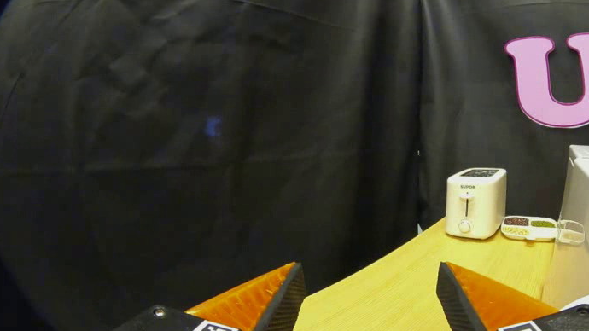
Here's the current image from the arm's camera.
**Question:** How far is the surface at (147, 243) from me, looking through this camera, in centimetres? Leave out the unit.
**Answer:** 46.2

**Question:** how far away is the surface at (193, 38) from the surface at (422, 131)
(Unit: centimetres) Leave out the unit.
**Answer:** 73.8

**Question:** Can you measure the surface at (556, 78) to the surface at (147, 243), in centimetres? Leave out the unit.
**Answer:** 105.7

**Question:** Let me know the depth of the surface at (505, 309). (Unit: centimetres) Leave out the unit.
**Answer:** 6.5

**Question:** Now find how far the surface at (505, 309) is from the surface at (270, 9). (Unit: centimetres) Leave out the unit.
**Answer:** 67.6

